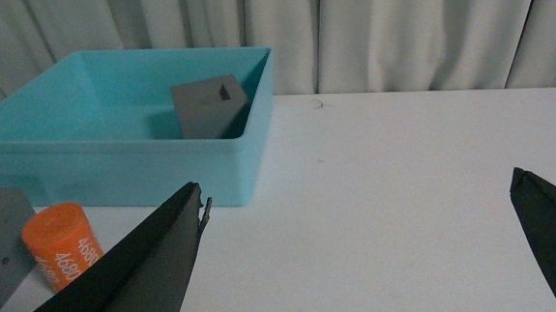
Getting the TCP in line with the orange cylinder takes 21.8 cm to the left and 19.0 cm down.
Along the tool axis, the orange cylinder sits beyond the tool tip by 14.2 cm.
